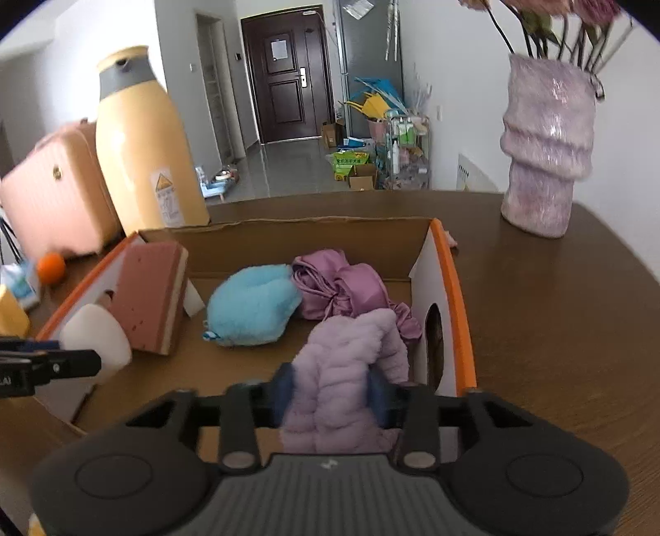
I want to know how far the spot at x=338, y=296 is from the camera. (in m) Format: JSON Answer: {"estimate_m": 0.219}
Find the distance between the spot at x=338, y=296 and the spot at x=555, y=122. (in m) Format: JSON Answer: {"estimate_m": 0.322}
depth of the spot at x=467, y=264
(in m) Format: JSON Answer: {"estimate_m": 0.307}
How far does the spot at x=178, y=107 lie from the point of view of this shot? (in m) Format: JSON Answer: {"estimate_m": 2.064}
